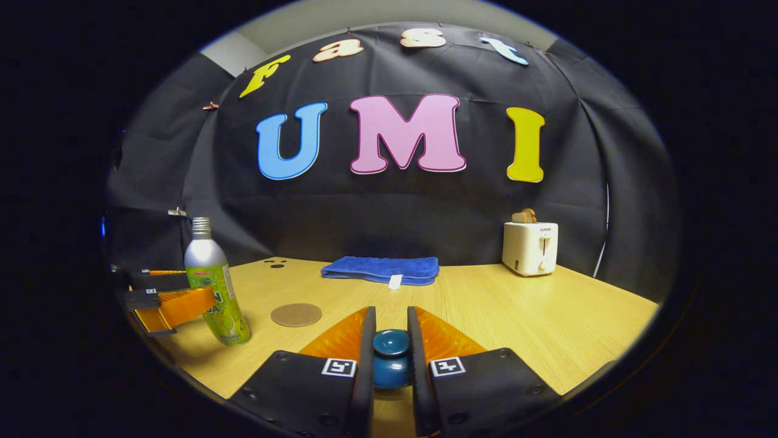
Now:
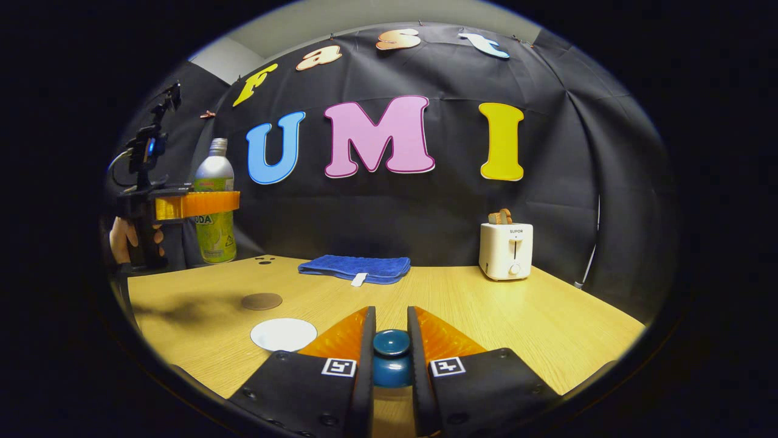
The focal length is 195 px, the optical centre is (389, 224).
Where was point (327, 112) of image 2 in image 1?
[353, 104]
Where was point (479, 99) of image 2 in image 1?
[506, 103]
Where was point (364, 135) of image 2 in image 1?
[394, 130]
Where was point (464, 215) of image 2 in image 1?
[488, 214]
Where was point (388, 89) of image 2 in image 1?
[417, 85]
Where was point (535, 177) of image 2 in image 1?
[552, 179]
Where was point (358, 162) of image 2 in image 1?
[388, 158]
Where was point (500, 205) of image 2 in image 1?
[522, 205]
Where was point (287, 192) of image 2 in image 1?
[304, 189]
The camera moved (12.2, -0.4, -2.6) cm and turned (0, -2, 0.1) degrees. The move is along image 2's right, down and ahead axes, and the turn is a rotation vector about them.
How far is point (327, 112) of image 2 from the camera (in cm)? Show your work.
Match in image 1: (353, 104)
Lens distortion: too large to triangulate
Depth ≈ 59.3 cm
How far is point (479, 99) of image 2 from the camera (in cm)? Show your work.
Match in image 1: (506, 103)
Lens distortion: too large to triangulate
Depth ≈ 49.4 cm
